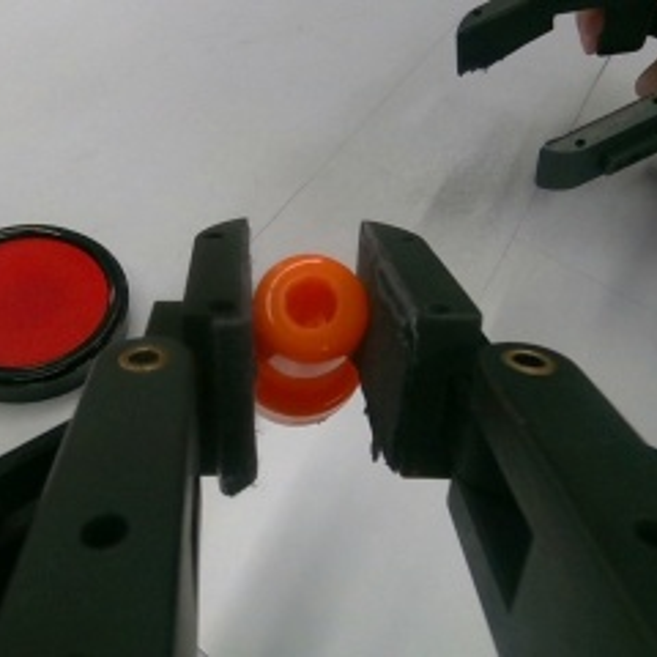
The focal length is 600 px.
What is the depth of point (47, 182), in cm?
25.1
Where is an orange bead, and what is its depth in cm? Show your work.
Location: (307, 294)
Edges: (310, 255), (310, 420)
Span in the image = 420 - 255 = 165 px
Actual span: about 3.0 cm
Depth = focal length * actual span / span in the image = 600 * 3.0 / 165 = 10.9 cm
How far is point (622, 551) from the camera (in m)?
0.050
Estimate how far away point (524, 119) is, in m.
0.326
